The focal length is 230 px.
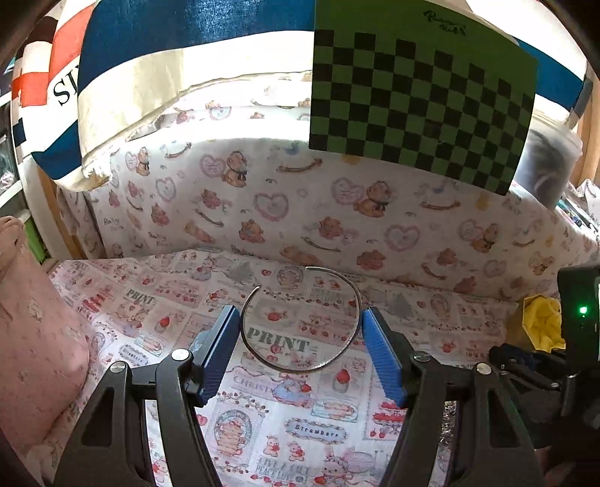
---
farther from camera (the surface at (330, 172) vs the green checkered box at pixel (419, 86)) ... The surface at (330, 172)
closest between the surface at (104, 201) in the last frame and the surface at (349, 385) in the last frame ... The surface at (349, 385) in the last frame
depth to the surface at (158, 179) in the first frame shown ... 22.6 centimetres
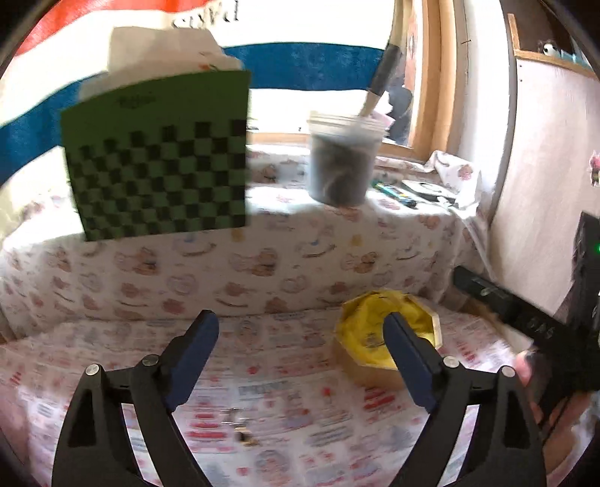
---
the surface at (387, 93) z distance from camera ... 37.2 centimetres
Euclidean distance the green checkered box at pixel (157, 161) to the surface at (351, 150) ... 18.4 centimetres
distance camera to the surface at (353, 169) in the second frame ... 23.6 centimetres
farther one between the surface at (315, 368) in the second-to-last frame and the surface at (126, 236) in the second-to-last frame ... The surface at (126, 236) in the second-to-last frame
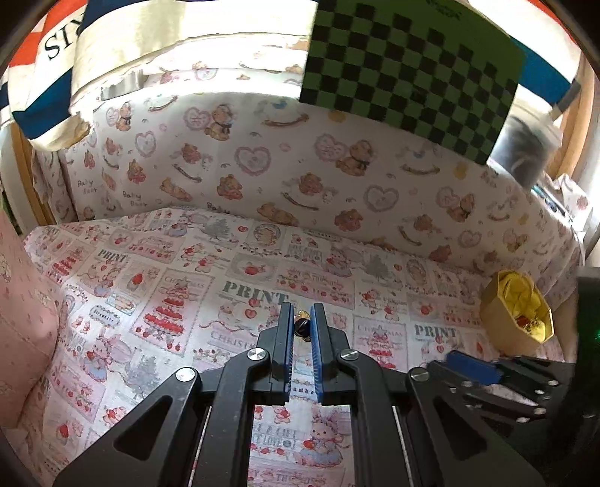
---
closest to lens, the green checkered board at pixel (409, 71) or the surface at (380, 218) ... The green checkered board at pixel (409, 71)
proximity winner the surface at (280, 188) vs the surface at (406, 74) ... The surface at (406, 74)
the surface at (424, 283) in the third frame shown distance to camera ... 23.1 centimetres
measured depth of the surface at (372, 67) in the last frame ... 11.8 centimetres
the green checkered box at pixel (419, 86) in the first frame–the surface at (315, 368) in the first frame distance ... 21.9 centimetres
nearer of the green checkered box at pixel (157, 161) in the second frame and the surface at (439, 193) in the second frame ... The green checkered box at pixel (157, 161) in the second frame
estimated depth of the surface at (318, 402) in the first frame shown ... 14.6 centimetres
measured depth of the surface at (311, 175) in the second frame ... 25.6 centimetres
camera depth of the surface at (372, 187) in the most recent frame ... 21.2 centimetres
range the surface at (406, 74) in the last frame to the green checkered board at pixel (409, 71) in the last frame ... 0.3 centimetres
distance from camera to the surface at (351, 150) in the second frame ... 22.1 centimetres
